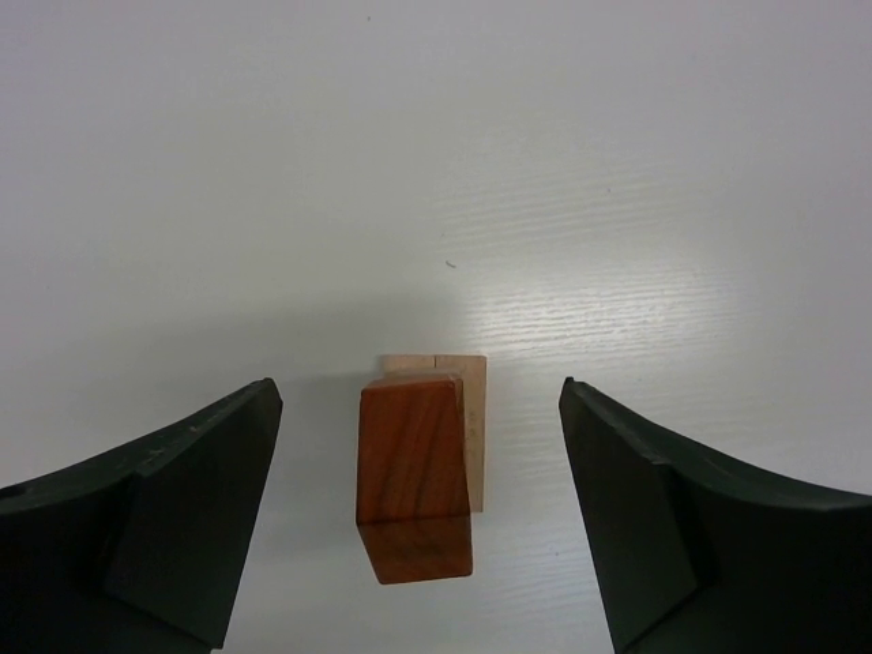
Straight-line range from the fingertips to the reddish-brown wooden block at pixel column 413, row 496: 36 mm.
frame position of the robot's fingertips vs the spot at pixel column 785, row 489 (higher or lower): Higher.
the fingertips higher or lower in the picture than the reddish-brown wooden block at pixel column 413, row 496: Higher.
